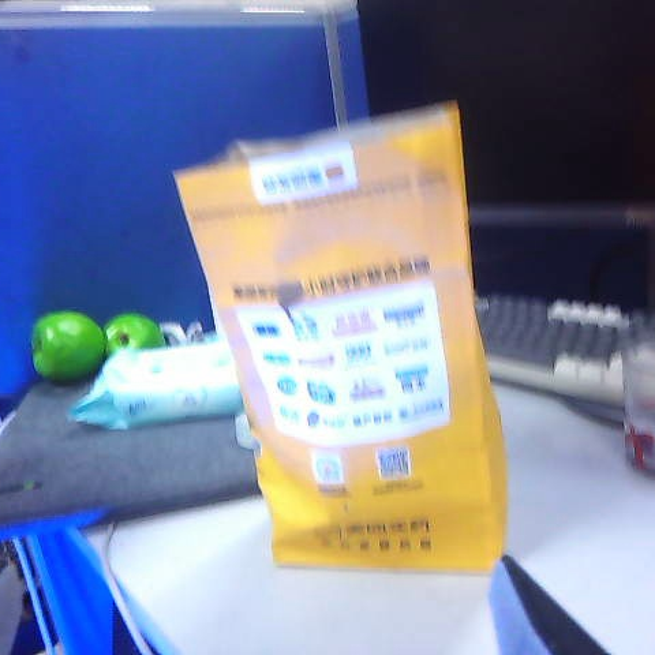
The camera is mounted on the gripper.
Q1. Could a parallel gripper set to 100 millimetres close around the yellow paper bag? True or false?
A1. false

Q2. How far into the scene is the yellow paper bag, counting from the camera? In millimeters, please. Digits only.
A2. 322

